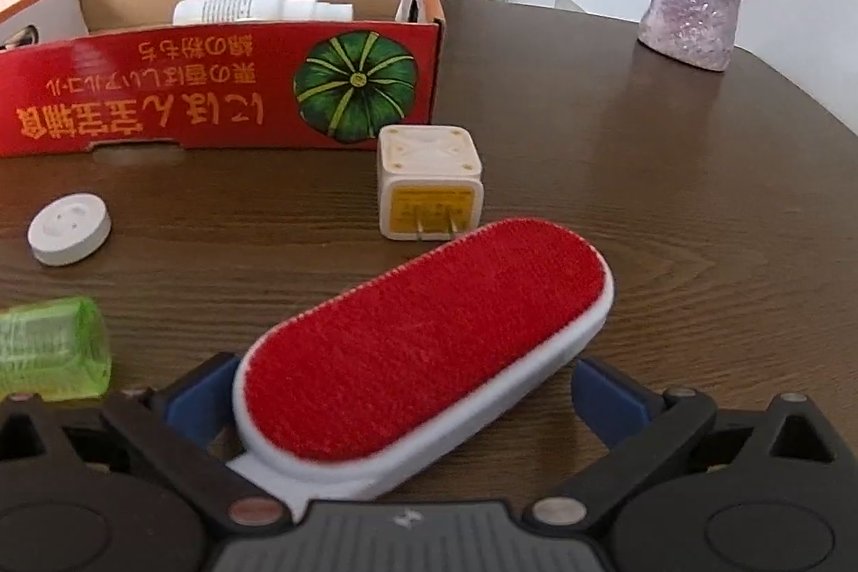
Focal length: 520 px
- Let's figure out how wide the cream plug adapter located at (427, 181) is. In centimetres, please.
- 4.0 centimetres
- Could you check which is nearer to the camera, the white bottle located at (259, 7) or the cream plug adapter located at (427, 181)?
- Going with the cream plug adapter.
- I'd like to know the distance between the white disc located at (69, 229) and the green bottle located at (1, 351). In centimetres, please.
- They're about 8.6 centimetres apart.
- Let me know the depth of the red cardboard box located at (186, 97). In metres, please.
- Somewhere near 0.236 metres.
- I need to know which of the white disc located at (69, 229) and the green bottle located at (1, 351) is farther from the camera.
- The white disc is deeper.
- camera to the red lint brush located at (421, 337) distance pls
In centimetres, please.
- Around 12.8 centimetres.
